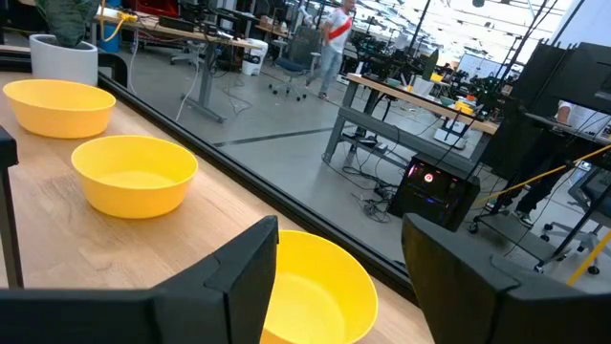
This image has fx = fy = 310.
the point at [300, 136] depth value - 360 centimetres.
est. distance the point at [180, 207] to the point at [408, 20] - 458 centimetres.
more distant of the point at [408, 20] / the point at [541, 205] - The point at [408, 20].
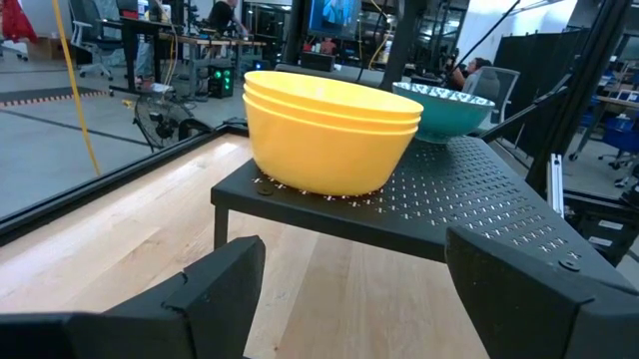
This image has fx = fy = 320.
the point at [430, 230] depth value - 19 centimetres.
est. distance the point at [77, 333] to the point at [17, 71] - 603 centimetres.
more distant of the point at [50, 144] / the point at [556, 201] - The point at [50, 144].
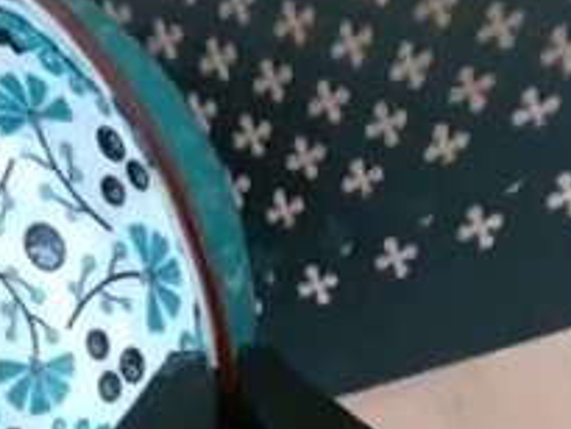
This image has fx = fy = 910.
the point at [447, 277] depth value - 18 centimetres.
est. distance the point at [377, 377] to the point at [343, 121] - 5 centimetres.
